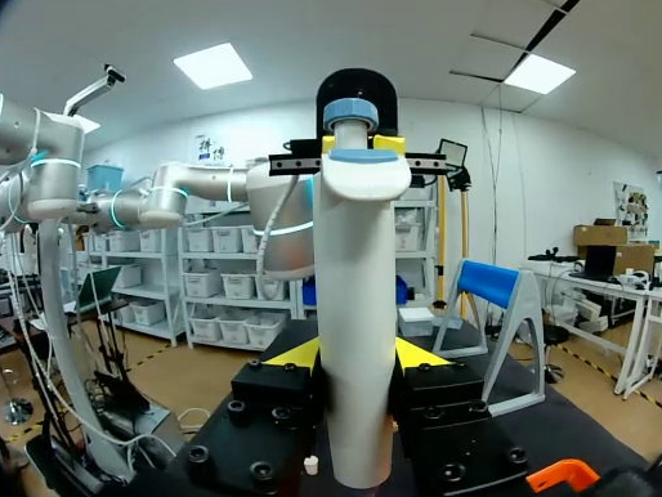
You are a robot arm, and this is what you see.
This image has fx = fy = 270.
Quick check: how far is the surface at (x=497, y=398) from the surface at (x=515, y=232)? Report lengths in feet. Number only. 9.0
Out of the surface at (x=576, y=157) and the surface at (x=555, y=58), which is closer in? surface at (x=555, y=58)
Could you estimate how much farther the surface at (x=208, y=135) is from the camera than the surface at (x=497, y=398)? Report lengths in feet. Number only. 8.1
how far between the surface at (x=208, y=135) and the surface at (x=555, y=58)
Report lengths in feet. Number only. 12.3
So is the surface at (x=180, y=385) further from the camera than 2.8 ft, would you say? Yes.
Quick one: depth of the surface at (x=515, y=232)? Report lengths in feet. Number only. 8.2
